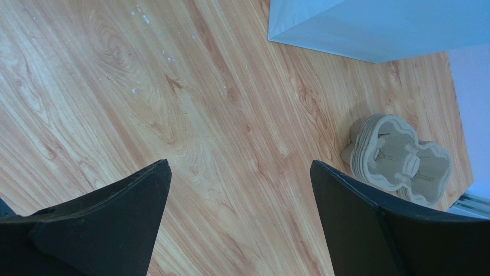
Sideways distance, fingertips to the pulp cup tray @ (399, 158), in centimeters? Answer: right 24.6 centimeters
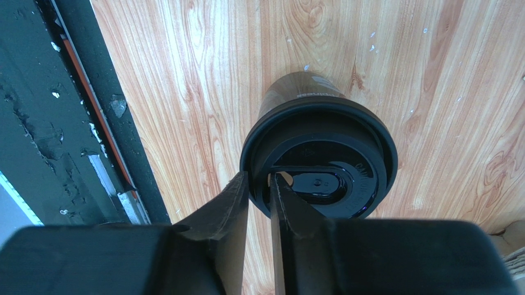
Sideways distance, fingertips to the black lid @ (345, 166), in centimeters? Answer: right 4.5 centimeters
